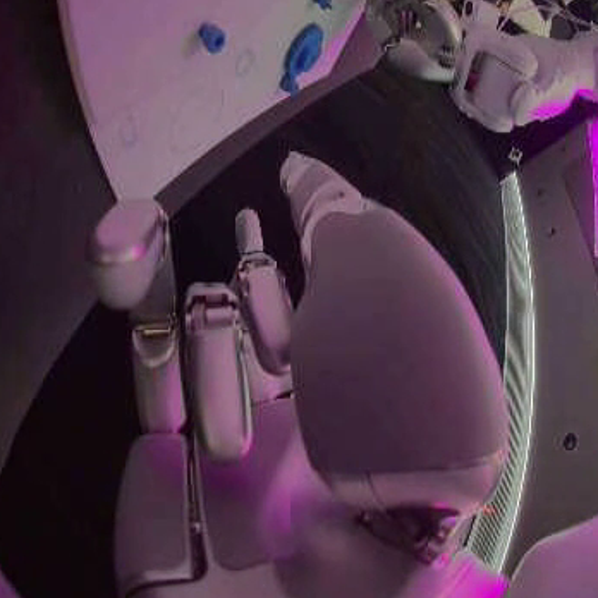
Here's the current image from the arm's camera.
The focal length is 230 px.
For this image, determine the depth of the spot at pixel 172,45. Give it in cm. 9.3
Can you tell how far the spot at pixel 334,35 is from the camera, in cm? 24.4
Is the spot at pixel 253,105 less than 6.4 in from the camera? No
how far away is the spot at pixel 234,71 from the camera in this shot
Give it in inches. 6.3
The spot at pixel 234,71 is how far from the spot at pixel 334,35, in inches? 7.9
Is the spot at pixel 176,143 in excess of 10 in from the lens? No
